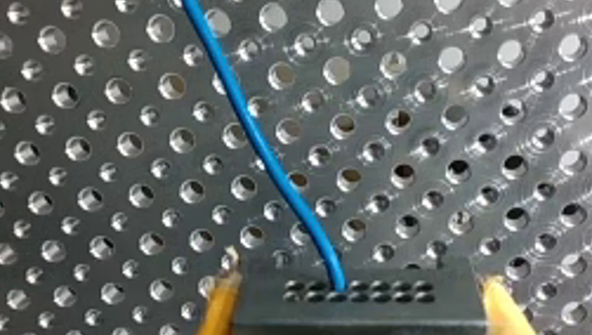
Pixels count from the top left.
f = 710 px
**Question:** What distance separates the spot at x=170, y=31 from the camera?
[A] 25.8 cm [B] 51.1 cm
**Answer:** [A]

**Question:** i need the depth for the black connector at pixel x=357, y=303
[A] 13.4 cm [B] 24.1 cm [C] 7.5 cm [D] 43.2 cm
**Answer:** [A]

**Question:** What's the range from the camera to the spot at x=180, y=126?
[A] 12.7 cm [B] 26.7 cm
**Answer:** [B]

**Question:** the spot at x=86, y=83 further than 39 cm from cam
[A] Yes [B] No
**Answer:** [B]

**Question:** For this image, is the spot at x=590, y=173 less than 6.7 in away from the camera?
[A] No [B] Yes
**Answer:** [A]

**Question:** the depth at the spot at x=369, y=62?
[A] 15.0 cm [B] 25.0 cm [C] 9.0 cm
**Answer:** [B]

